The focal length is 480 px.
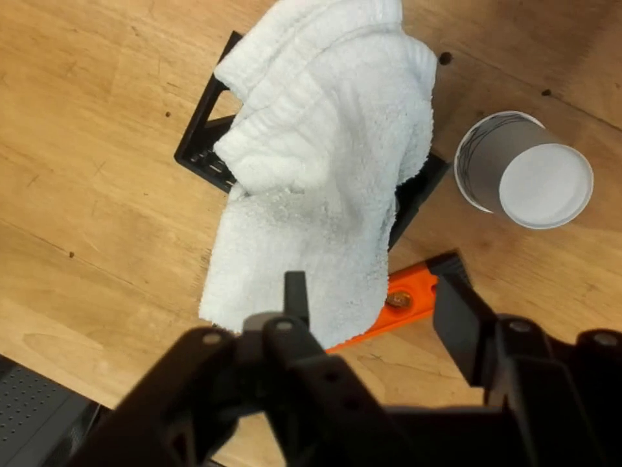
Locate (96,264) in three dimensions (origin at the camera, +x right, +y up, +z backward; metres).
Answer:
(-0.205, -0.030, -0.445)

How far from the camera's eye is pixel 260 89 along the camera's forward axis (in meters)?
0.227

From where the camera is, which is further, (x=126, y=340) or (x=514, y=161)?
(x=126, y=340)

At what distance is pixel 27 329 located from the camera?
18.73 inches

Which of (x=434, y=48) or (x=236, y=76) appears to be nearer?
(x=236, y=76)

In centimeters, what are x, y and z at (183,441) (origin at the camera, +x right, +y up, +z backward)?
(-2.5, -4.1, -9.2)

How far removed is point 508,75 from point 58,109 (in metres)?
0.366

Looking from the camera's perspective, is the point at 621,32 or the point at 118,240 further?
the point at 118,240

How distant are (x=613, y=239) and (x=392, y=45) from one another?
0.278 m

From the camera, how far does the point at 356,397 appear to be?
0.091 meters

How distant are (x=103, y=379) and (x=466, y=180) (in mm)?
400

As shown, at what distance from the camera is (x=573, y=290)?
399mm

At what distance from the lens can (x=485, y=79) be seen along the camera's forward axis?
0.358 m

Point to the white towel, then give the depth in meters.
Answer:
[322,174], 0.224 meters

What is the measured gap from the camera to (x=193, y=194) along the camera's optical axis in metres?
0.412

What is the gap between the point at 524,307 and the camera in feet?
1.337

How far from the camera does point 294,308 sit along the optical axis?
0.139m

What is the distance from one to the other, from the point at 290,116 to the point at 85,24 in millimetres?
261
